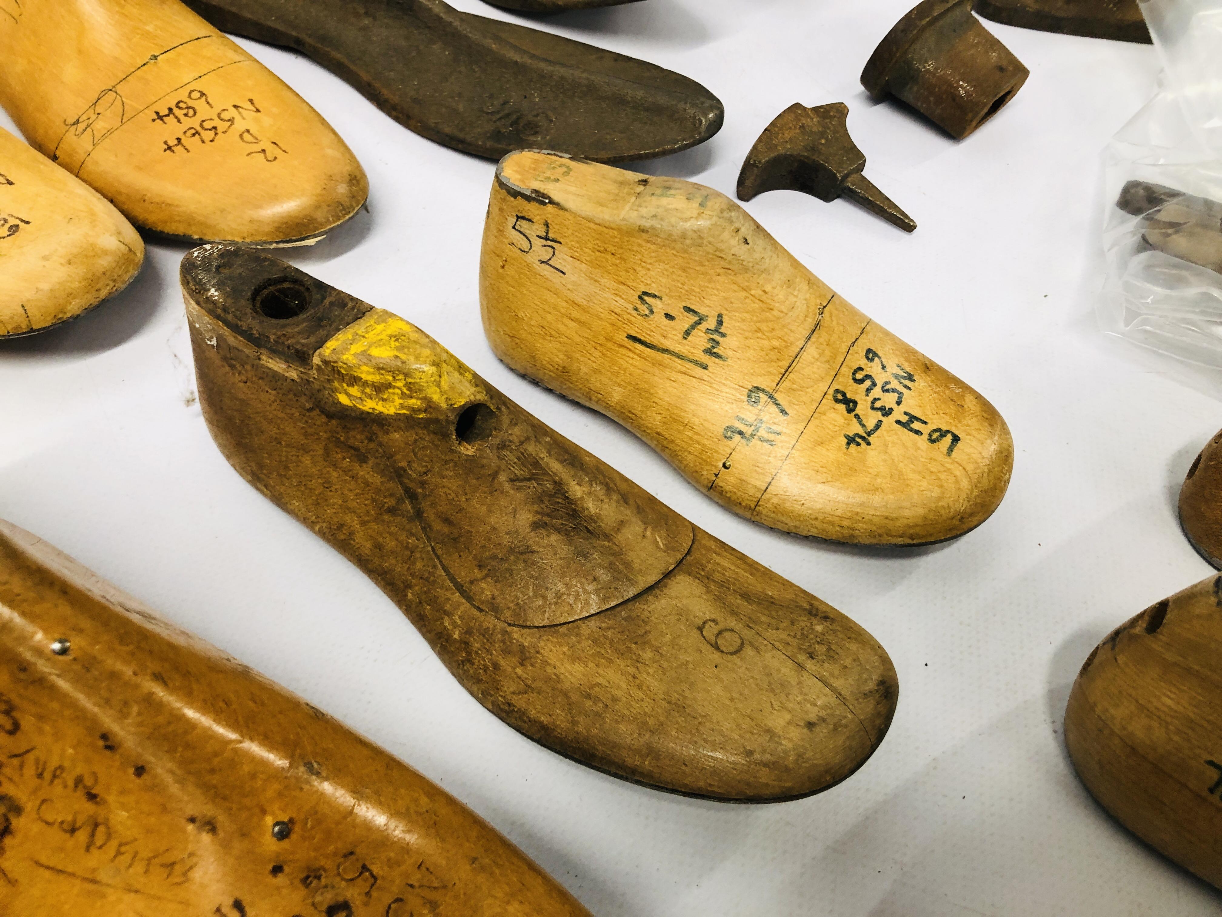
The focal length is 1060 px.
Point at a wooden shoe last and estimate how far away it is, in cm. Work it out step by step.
Location: (529, 549)
Edge pixels: (182, 280), (847, 774)
Span in pixels = sqrt((847 - 182)^2 + (774 - 280)^2) = 828 px
True span: about 25.0 cm
Distance from the camera = focal length * true span / span in pixels = 1060 * 25.0 / 828 = 32.0 cm
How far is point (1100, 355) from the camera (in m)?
0.467
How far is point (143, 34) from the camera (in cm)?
46.2
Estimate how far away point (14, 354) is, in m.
0.405
